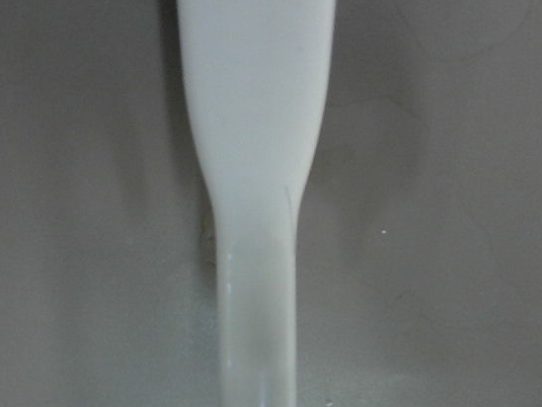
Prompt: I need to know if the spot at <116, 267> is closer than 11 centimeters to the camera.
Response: No

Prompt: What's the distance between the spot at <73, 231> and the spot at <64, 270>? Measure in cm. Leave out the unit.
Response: 1.9

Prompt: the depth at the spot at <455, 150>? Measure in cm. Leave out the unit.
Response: 19.2

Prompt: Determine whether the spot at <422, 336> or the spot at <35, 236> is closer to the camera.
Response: spot at <35, 236>

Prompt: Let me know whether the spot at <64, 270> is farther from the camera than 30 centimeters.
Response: No

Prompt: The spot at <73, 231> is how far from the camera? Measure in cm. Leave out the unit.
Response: 18.5

